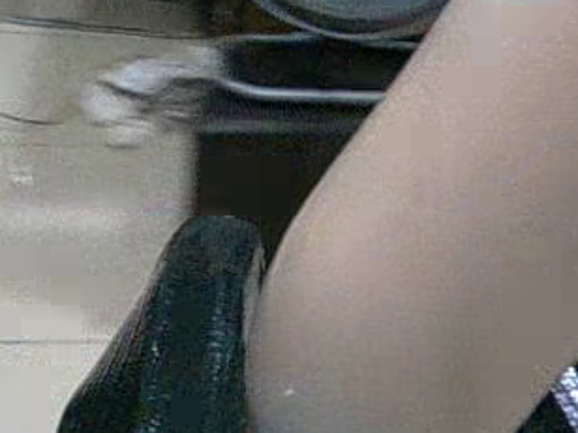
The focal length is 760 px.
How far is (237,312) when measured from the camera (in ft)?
0.21

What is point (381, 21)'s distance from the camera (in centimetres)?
102.9

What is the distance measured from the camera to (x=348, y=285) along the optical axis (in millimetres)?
61

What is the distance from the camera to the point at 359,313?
6.0 cm

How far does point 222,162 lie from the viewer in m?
1.02

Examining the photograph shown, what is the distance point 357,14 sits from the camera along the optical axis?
40.39 inches

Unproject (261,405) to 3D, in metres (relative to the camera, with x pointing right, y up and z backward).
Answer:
(-0.002, -0.016, -0.064)

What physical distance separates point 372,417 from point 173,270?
0.02 metres

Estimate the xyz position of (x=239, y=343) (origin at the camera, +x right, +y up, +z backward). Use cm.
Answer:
(-0.4, -1.0, -6.3)

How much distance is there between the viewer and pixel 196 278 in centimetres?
6.9

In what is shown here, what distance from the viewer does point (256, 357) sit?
2.56 inches
